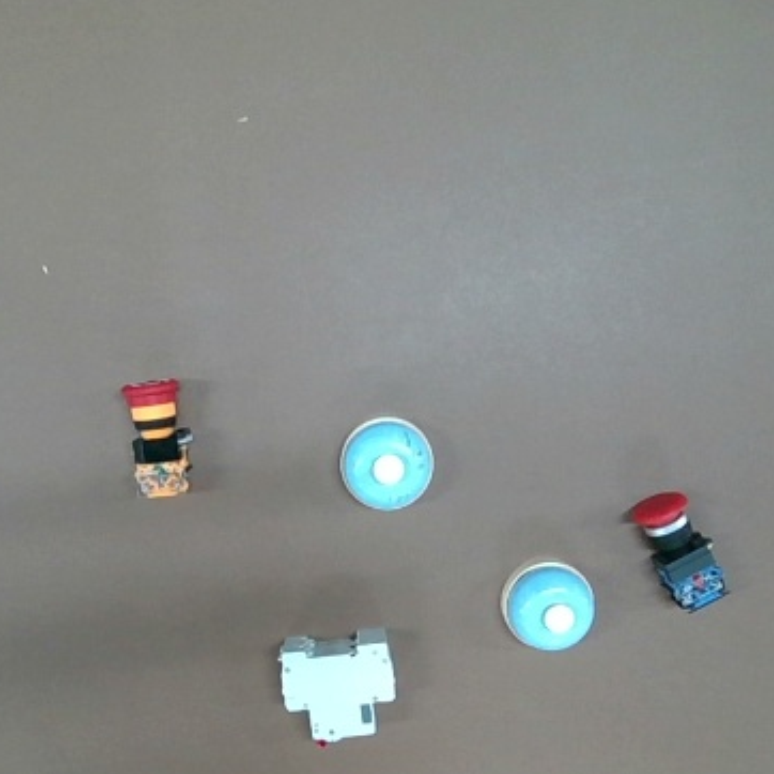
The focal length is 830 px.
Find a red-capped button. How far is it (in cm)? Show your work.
Location: (657, 509)
Edge pixels: (632, 519), (687, 501)
Apparent size = sqrt((687 - 632)^2 + (519 - 501)^2) = 58 px
Actual size: about 3.7 cm
Distance = focal length * actual size / apparent size = 830 * 3.7 / 58 = 52.9 cm
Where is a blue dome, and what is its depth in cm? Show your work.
Location: (385, 454)
Edge pixels: (341, 463), (432, 463)
Apparent size = 432 - 341 = 91 px
Actual size: about 6.1 cm
Distance = focal length * actual size / apparent size = 830 * 6.1 / 91 = 55.6 cm
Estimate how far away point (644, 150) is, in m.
0.546
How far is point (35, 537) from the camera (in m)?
0.591
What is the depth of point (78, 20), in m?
0.535
